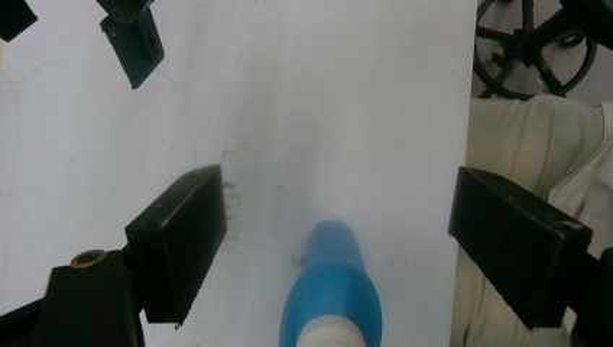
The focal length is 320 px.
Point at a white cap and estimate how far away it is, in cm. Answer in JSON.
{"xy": [330, 331], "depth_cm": 13.3}
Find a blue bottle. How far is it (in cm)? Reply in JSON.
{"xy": [333, 307], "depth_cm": 14.6}
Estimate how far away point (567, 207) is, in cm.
37.7
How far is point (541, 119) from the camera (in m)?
0.40
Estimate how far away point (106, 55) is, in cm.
33.5
